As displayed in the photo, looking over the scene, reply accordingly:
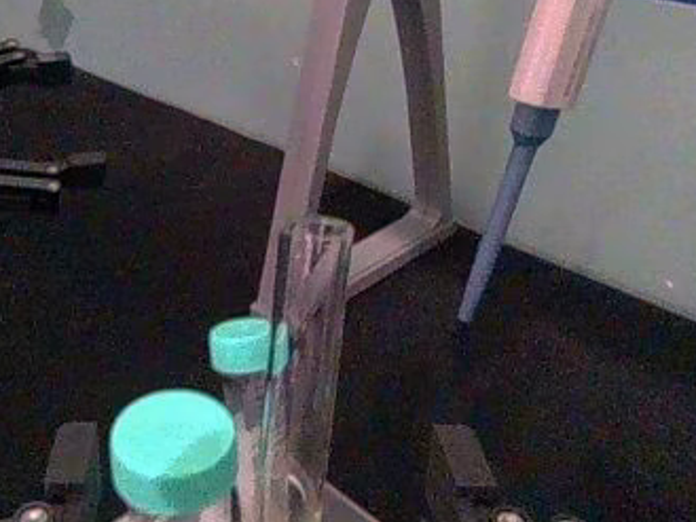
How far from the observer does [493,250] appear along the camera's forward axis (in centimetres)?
35.8

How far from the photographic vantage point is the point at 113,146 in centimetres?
65.5

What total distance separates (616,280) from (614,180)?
2.49 inches

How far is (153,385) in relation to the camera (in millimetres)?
419

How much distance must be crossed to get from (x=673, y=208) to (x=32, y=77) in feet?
1.168

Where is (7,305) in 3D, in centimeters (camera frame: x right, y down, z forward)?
(-19.8, 2.7, 46.8)

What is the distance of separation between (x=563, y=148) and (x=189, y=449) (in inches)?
13.98

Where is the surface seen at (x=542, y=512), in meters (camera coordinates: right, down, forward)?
(0.080, 0.105, 0.374)

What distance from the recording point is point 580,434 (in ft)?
1.361

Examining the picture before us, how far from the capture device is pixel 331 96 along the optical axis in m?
0.412

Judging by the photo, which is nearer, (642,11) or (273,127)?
(642,11)

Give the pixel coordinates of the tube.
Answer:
[301, 356]

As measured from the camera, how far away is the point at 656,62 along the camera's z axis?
17.90 inches

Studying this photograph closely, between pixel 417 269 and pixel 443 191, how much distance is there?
0.055 metres

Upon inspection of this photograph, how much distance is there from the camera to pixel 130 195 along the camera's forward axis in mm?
587

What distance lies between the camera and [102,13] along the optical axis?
75.5cm

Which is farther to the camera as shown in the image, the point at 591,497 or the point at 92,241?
the point at 92,241

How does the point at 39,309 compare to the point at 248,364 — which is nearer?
the point at 248,364
